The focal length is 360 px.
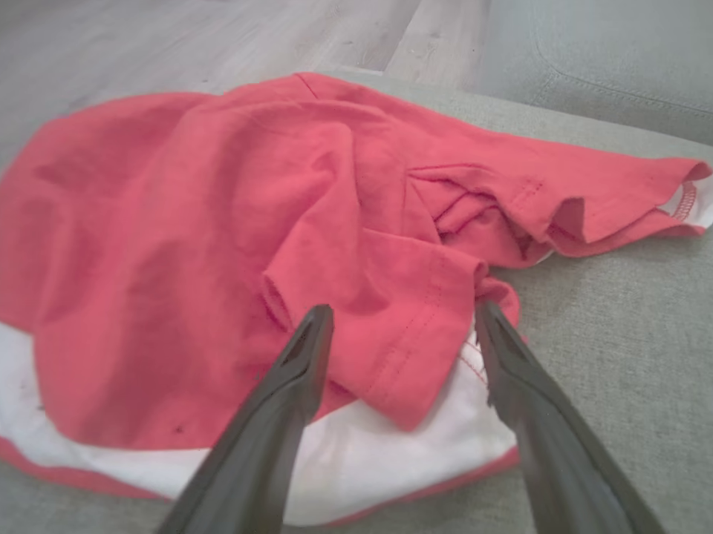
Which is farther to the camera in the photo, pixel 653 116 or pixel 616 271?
pixel 653 116

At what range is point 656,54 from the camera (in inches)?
14.27

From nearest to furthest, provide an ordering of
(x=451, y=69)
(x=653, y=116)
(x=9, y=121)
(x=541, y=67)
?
(x=653, y=116), (x=541, y=67), (x=9, y=121), (x=451, y=69)

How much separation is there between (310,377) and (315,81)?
15.8cm

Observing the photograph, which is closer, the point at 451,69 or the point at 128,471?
the point at 128,471

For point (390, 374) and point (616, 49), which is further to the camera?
point (616, 49)

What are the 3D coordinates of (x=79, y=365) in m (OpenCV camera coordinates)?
(-0.076, 0.027, 0.105)

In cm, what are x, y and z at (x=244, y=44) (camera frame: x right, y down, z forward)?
(-32.8, -66.0, 113.5)

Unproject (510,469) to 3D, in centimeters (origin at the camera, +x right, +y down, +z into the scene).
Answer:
(4.9, 6.4, 10.7)

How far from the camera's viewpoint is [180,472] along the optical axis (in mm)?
100

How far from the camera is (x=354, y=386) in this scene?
109mm

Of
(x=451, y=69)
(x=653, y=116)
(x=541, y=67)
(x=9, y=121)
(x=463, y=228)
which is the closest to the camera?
(x=463, y=228)

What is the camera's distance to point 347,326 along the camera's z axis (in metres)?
0.12

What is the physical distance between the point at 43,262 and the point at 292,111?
10.5 cm

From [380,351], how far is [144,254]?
76 mm

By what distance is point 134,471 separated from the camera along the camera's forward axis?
0.10 m

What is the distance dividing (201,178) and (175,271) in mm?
33

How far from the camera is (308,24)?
4.062ft

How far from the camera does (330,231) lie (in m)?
0.13

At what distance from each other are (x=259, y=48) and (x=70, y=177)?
3.800ft

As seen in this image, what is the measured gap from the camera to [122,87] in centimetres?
97.5

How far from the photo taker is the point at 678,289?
14.2 centimetres

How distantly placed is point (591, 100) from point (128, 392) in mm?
462
